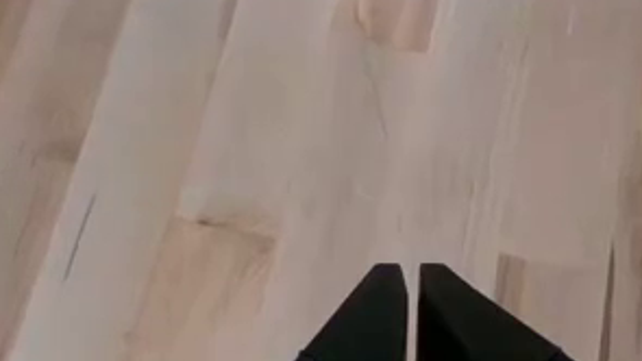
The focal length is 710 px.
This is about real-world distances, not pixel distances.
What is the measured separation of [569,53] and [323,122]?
11.1 centimetres

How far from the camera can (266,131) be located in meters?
0.298

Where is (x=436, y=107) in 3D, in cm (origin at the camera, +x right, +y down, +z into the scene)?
(4.9, -3.1, 29.8)

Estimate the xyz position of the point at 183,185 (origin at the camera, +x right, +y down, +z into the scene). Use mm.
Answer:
(-56, 2, 293)

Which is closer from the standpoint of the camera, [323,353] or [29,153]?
[323,353]

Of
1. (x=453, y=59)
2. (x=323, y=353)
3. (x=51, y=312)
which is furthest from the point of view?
(x=453, y=59)

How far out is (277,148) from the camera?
296mm

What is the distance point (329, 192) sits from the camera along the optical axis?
0.289 meters

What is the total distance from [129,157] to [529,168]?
166 mm

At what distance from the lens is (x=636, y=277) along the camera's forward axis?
0.273 m

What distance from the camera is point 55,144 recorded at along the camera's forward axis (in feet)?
0.987

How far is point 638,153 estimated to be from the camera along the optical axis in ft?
0.944

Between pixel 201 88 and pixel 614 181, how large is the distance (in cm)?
17.8

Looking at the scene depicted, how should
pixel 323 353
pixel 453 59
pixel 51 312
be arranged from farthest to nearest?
pixel 453 59 > pixel 51 312 > pixel 323 353

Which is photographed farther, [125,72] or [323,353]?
[125,72]

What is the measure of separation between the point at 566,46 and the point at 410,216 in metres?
0.103

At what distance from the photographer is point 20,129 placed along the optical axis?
30.4cm

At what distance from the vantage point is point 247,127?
11.77 inches

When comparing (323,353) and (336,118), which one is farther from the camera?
(336,118)

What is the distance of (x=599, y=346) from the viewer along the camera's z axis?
0.267m

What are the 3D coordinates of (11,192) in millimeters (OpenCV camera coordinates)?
(-127, 5, 296)

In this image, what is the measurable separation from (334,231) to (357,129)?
45 mm

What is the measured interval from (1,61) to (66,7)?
0.121 ft
